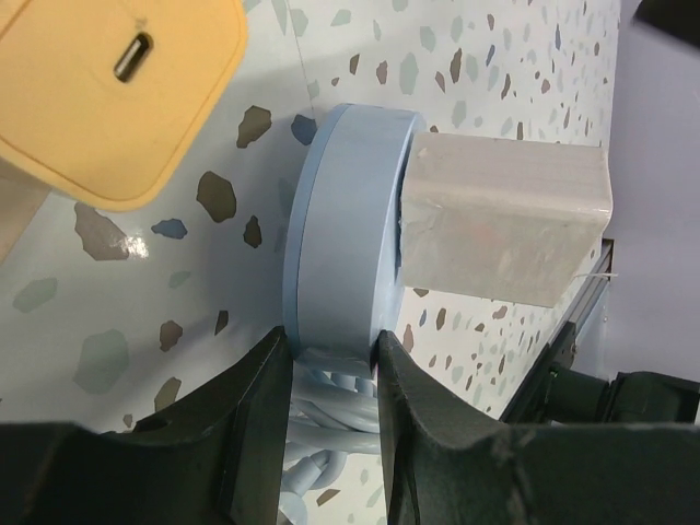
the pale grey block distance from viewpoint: 11.9 cm
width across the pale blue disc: 3.3 cm
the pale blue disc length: 8.5 cm
